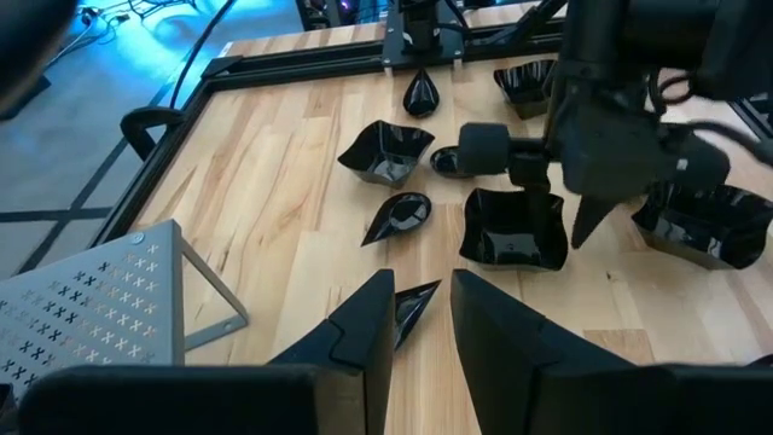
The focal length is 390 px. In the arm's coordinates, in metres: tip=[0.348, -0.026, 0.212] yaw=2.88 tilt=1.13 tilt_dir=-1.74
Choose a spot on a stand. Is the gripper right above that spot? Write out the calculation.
Stand: pixel (83, 301)
Spot straight below the gripper: below the image
Offset right in the image: about -0.215 m
Offset up in the image: about 0.067 m
Image right, in the arm's axes = (cos(yaw), sin(yaw)) = (cos(2.88), sin(2.88)) = (-0.966, 0.259)
Image up, in the arm's axes = (-sin(yaw), cos(yaw)) = (-0.259, -0.966)
Move = offset right * image right + offset up * image up = -0.215 * (-0.966, 0.259) + 0.067 * (-0.259, -0.966) = (0.190, -0.120) m
New position = tip + move = (0.348, -0.026) + (0.190, -0.120) = (0.538, -0.146) m
Distance to move = sqrt(0.190^2 + (-0.120)^2) = 0.225 m
Lined up (within 0.02 m)? 0.225 >= 0.02, so no
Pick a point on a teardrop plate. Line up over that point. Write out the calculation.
Teardrop plate: pixel (414, 300)
Spot straight below the gripper: below the image
Offset right in the image: about -0.027 m
Offset up in the image: about 0.121 m
Image right, in the arm's axes = (cos(yaw), sin(yaw)) = (cos(2.88), sin(2.88)) = (-0.966, 0.259)
Image up, in the arm's axes = (-sin(yaw), cos(yaw)) = (-0.259, -0.966)
Move = offset right * image right + offset up * image up = -0.027 * (-0.966, 0.259) + 0.121 * (-0.259, -0.966) = (-0.005, -0.124) m
New position = tip + move = (0.348, -0.026) + (-0.005, -0.124) = (0.343, -0.150) m
Distance to move = sqrt((-0.005)^2 + (-0.124)^2) = 0.124 m
Lined up before the move (within 0.02 m)? 0.124 >= 0.02, so no
